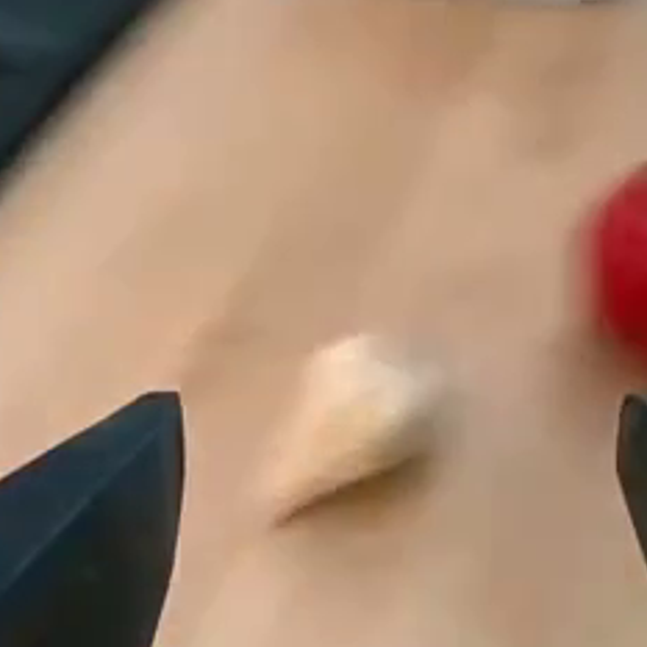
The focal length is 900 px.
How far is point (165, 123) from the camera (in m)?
0.39
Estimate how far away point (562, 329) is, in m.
0.31
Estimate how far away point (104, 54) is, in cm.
41.2
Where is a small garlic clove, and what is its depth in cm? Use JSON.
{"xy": [356, 420], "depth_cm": 26.5}
